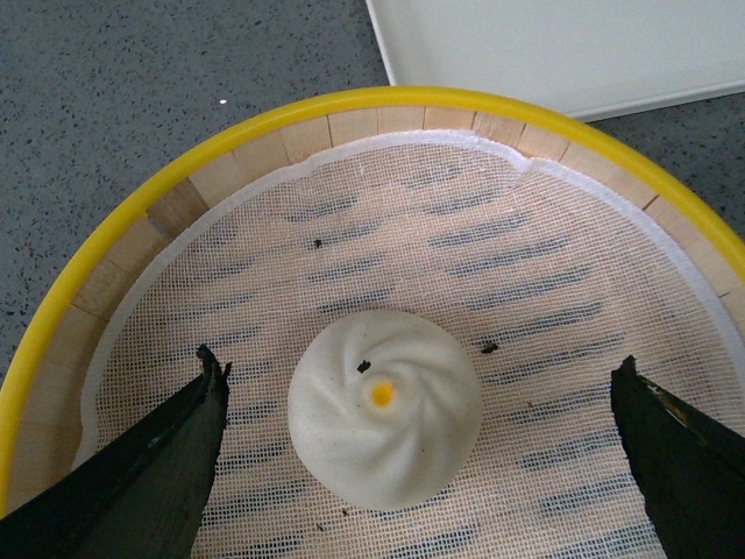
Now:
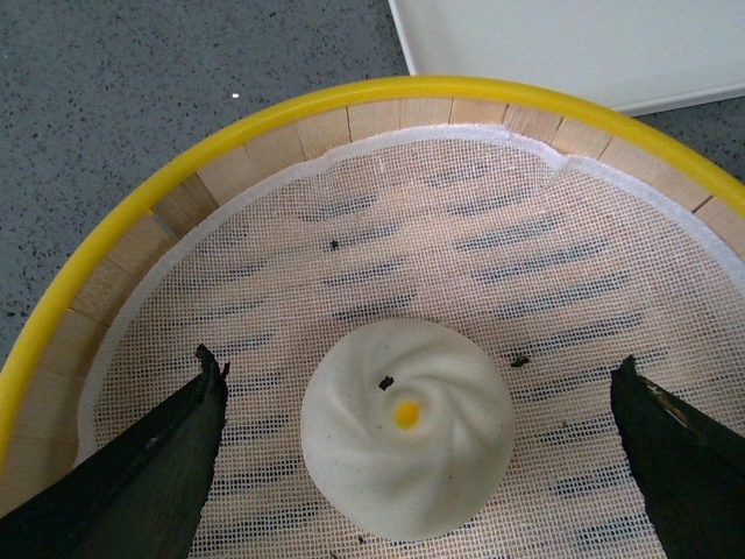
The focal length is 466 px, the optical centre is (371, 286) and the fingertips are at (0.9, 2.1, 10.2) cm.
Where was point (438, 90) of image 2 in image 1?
[411, 99]
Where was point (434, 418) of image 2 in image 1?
[407, 397]
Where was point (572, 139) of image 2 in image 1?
[534, 143]
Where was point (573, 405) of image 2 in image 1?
[538, 387]
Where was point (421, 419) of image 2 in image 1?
[396, 399]
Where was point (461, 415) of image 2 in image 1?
[432, 394]
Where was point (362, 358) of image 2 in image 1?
[343, 345]
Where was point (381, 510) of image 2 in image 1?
[361, 482]
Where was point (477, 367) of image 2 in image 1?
[448, 352]
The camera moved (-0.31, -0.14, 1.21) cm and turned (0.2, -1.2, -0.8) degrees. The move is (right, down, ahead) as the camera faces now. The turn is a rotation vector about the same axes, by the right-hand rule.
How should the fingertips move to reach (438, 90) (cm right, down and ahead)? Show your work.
In image 1: (411, 99)
Lens distortion: small
With the camera's turn undone = (411, 99) rotated by (-0.2, 1.2, 0.8) degrees = (423, 101)
Disparity in x = 423 - 438 = -15 px
Pixels from centre = 423 - 371 = 52 px
Depth = (focal length * move right - pixels from centre * move ahead) / disparity = (466 * (-0.31) - 52 * 1.21) / (-15) = (-144.46 - 62.92) / (-15) = -207.38 / (-15) = 13.8 cm
Right of the camera = (x - centre x) * depth / focal length = (438 - 371) * 13.8 / 466 = 2.0 cm
Down from the camera = (y - centre y) * depth / focal length = (90 - 286) * 13.8 / 466 = -5.8 cm
Offset = (right, down, depth) - fingertips = (2.0, -5.8, 13.8) - (0.9, 2.1, 10.2) = (1.1, -7.9, 3.6) cm
Between the fingers? no
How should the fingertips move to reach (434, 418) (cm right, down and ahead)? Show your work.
In image 1: (407, 397)
Lens distortion: small
With the camera's turn undone = (407, 397) rotated by (-0.2, 1.2, 0.8) degrees = (415, 399)
Disparity in x = 415 - 434 = -19 px
Pixels from centre = 415 - 371 = 44 px
Depth = (focal length * move right - pixels from centre * move ahead) / disparity = (466 * (-0.31) - 44 * 1.21) / (-19) = (-144.46 - 53.24) / (-19) = -197.7 / (-19) = 10.4 cm
Right of the camera = (x - centre x) * depth / focal length = (434 - 371) * 10.4 / 466 = 1.4 cm
Down from the camera = (y - centre y) * depth / focal length = (418 - 286) * 10.4 / 466 = 2.9 cm
Offset = (right, down, depth) - fingertips = (1.4, 2.9, 10.4) - (0.9, 2.1, 10.2) = (0.5, 0.8, 0.2) cm
Between the fingers? yes
